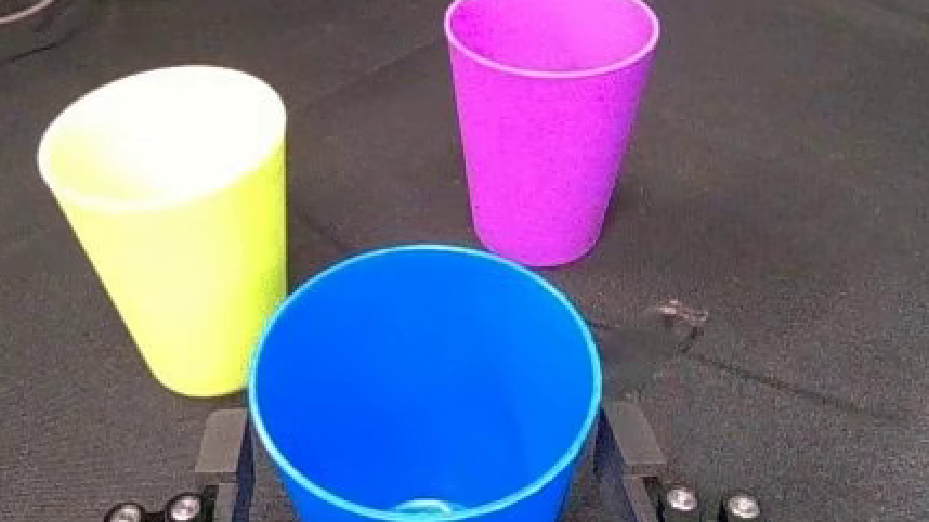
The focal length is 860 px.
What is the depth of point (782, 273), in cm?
27.9
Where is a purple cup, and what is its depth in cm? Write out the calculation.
Position in the image: (551, 113)
Edge pixels: (458, 122), (635, 122)
Size in pixels = 635 − 458 = 177 px
True size ≈ 5.3 cm
Distance from the camera = focal length × true size / size in pixels = 860 × 5.3 / 177 = 25.8 cm
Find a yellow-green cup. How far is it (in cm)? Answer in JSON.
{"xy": [172, 224], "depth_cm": 20.0}
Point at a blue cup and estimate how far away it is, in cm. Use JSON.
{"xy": [425, 358], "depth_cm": 18.6}
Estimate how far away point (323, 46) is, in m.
0.42
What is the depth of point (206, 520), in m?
0.15
